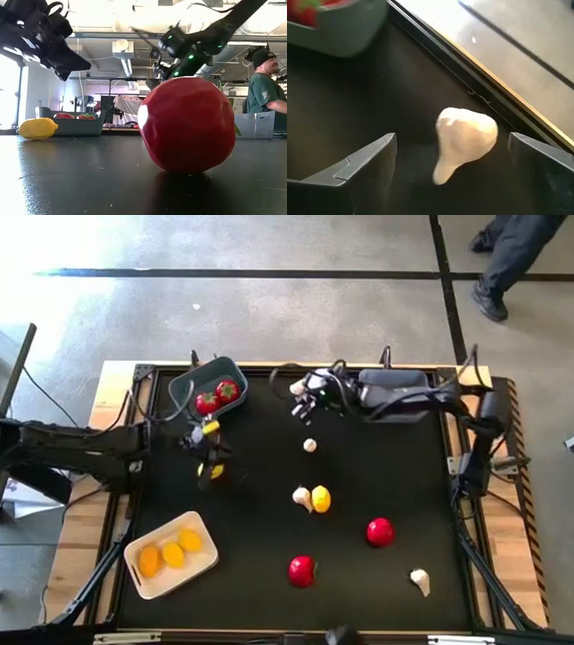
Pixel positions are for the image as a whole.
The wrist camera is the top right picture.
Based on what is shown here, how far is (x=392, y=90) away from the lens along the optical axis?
0.238 meters

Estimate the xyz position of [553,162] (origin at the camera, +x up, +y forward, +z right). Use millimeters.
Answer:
(-20, 69, 45)

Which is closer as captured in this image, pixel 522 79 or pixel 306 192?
pixel 306 192

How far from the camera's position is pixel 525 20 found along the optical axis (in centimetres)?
182.8

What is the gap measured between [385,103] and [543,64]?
5.433ft

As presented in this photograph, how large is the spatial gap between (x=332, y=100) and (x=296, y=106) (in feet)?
0.119

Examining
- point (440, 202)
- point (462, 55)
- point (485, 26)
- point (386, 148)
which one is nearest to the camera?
point (386, 148)

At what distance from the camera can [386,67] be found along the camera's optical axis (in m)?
0.255

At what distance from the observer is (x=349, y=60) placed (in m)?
0.254

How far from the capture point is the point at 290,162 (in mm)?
184

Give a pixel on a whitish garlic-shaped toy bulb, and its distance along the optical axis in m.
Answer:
[463, 142], 0.160 m

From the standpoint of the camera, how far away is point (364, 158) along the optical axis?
0.242 ft

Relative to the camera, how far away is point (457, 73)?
249 millimetres

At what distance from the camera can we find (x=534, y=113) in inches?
8.47

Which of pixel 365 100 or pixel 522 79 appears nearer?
pixel 365 100

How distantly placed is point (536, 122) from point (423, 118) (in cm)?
12.7

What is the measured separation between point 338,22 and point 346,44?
3.4 centimetres

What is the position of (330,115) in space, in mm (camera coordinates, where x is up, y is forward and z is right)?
(-9, 213, -107)
